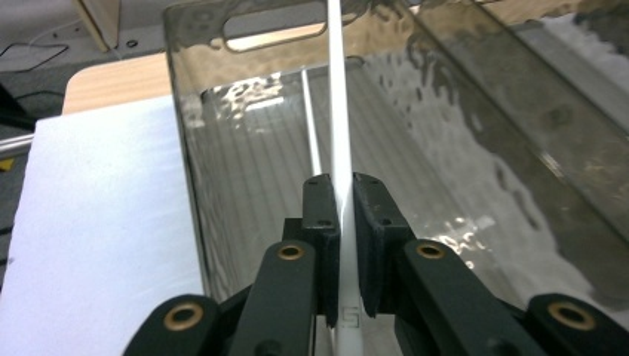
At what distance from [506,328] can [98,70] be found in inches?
14.58

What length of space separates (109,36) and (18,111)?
52.1 centimetres

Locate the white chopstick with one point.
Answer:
[336, 95]

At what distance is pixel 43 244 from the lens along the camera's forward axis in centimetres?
19.9

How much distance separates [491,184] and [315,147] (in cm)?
11.7

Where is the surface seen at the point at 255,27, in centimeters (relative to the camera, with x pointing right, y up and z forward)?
(-4.6, 11.8, 25.0)

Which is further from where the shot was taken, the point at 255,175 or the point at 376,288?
the point at 255,175

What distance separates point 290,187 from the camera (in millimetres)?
220

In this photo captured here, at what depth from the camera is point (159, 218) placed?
0.21 meters

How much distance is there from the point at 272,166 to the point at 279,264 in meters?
0.17

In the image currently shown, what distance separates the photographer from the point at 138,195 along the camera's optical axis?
0.721 ft

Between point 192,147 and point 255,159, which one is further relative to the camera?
point 255,159

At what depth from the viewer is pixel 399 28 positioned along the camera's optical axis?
0.22 meters

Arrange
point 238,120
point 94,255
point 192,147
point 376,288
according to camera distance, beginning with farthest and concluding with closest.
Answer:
point 238,120 > point 94,255 > point 192,147 > point 376,288

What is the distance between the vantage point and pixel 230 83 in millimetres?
278

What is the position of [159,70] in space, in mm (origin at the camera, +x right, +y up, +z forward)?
(-145, 101, 300)

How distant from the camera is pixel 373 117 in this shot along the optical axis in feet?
0.84

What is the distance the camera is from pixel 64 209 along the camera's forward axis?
0.21m
